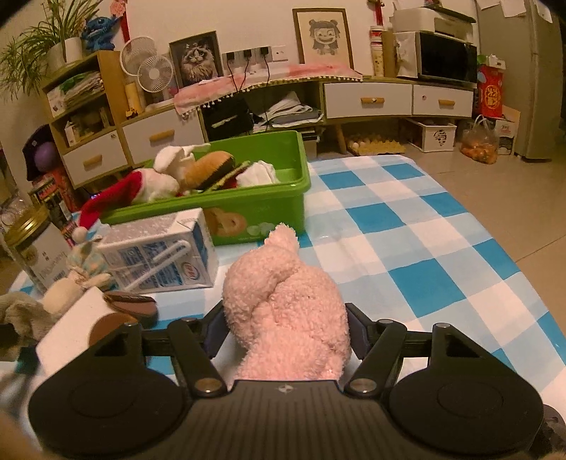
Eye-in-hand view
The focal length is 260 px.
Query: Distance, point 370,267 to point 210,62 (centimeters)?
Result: 132.7 cm.
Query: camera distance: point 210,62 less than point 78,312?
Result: Nope.
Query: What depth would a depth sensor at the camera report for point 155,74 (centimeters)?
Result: 90.7 cm.
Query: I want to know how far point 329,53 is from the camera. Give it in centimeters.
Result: 110.3 cm.
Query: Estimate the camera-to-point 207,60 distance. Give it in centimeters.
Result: 104.1 cm.
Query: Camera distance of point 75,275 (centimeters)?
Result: 21.9 cm.
